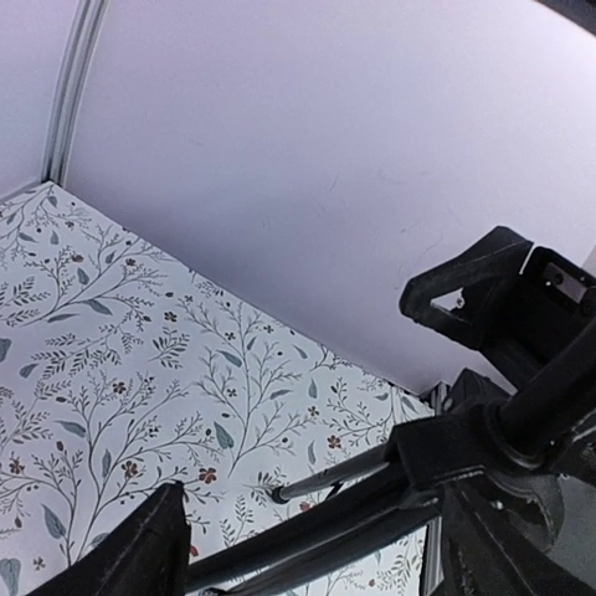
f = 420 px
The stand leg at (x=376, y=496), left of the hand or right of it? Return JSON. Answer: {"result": "right"}
